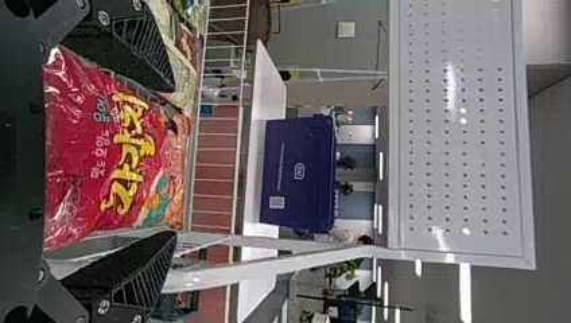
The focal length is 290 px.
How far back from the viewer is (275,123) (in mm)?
1412

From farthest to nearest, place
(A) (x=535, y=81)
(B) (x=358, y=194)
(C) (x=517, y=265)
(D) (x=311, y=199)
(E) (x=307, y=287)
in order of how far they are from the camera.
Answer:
(B) (x=358, y=194)
(E) (x=307, y=287)
(A) (x=535, y=81)
(D) (x=311, y=199)
(C) (x=517, y=265)

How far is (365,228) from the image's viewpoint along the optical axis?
9.445 metres

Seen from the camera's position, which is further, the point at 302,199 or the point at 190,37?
the point at 302,199

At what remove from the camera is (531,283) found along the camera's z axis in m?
2.283

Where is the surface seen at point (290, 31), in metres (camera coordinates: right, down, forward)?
(0.002, -1.038, 2.351)

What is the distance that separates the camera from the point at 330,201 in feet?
4.364

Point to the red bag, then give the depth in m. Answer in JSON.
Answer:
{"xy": [88, 162], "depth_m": 0.255}

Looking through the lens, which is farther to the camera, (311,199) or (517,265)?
(311,199)

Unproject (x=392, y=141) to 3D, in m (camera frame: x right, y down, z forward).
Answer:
(0.157, -0.028, 0.446)

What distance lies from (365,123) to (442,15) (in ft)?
28.518

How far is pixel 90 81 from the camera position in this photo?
27.2 centimetres

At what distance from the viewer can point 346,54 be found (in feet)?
7.291

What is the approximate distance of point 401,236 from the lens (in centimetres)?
42.5

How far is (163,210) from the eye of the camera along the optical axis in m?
0.366

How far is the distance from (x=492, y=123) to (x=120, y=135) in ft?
1.575

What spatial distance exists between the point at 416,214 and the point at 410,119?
0.144m

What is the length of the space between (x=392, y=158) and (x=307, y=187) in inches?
34.77
